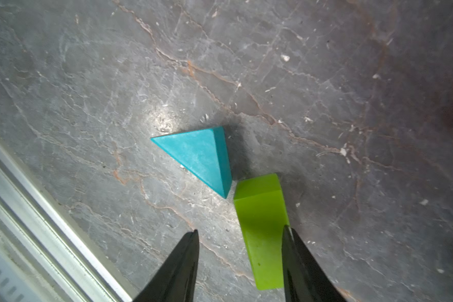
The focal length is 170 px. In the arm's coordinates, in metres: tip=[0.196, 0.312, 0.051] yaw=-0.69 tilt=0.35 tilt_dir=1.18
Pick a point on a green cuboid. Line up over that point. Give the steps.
Green cuboid: pixel (261, 228)
Where the gripper would land: (245, 235)
Gap right in the picture ≈ 0.010 m
Gap up in the picture ≈ 0.005 m
Picture right, in the arm's axes = (cos(yaw), sin(yaw)) = (cos(-0.69), sin(-0.69)) = (0.771, -0.637)
Picture up, in the arm's axes = (-sin(yaw), cos(yaw)) = (0.637, 0.771)
Move = gap right · picture right + gap up · picture up = 0.010 · (0.771, -0.637) + 0.005 · (0.637, 0.771) = (0.011, -0.003) m
New position = tip + move = (0.196, 0.312) + (0.011, -0.003) = (0.207, 0.309) m
Distance to move = √(0.011² + (-0.003)²) = 0.011 m
Lined up already (within 0.02 m)? 0.011 < 0.02, so yes
